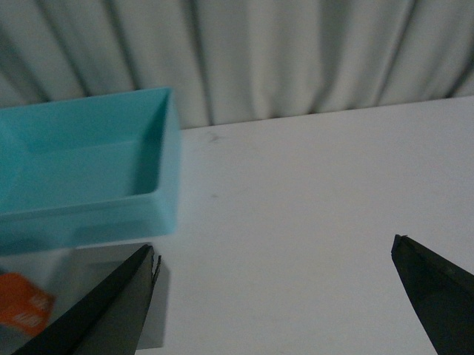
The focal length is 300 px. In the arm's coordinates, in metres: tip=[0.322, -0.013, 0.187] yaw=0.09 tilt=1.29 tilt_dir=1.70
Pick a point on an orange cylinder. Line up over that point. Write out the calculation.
Orange cylinder: at (22, 311)
Where the gripper would land: below the picture
Error right in the picture: about -0.248 m
Error up in the picture: about 0.055 m
Picture right, in the arm's axes = (cos(yaw), sin(yaw)) = (cos(0.09), sin(0.09)) = (0.996, 0.090)
Picture up, in the arm's axes = (-sin(yaw), cos(yaw)) = (-0.090, 0.996)
Move = error right * picture right + error up * picture up = -0.248 * (0.996, 0.090) + 0.055 * (-0.090, 0.996) = (-0.252, 0.032) m
Goal = tip + move = (0.322, -0.013) + (-0.252, 0.032) = (0.070, 0.019) m
Distance to move = sqrt((-0.252)^2 + 0.032^2) = 0.254 m
Lined up to begin with (within 0.02 m)? 0.254 >= 0.02, so no
